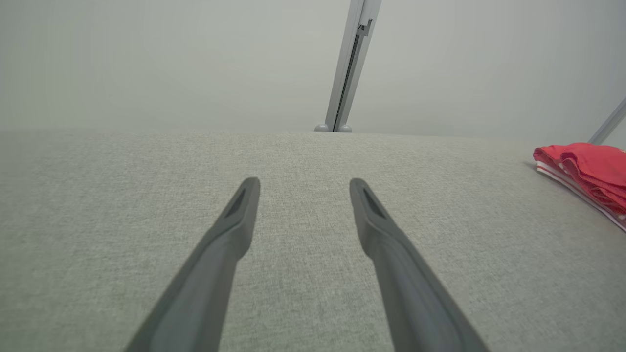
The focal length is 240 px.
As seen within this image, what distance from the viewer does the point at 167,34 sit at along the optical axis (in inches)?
18.50

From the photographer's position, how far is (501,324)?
0.15 metres

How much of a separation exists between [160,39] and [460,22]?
2.237 feet

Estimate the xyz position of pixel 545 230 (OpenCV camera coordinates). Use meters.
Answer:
(0.230, 0.060, 0.227)

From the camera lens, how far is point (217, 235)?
2.93 inches

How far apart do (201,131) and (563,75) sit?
1020mm

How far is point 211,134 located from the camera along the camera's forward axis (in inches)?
12.30

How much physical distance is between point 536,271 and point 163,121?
2.270 ft

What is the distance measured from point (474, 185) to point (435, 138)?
6.13 inches

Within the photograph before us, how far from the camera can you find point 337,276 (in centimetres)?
15.7

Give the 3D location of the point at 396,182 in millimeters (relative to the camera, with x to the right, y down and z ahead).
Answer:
(89, 14, 254)

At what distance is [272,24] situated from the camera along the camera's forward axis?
0.50 metres

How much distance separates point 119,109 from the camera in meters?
0.54

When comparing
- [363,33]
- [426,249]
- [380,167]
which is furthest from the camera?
[363,33]

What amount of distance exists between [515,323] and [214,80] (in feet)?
2.00

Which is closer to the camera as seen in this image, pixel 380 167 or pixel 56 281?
pixel 56 281

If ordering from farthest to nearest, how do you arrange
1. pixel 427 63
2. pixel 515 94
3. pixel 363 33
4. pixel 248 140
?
pixel 515 94
pixel 427 63
pixel 363 33
pixel 248 140

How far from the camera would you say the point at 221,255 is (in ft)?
0.23

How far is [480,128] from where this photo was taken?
2.522ft

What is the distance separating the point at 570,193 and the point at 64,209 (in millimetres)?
541

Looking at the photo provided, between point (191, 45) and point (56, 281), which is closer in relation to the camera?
point (56, 281)

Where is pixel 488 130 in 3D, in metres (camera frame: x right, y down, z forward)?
(0.585, -0.128, 0.778)

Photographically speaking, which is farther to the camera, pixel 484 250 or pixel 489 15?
pixel 489 15
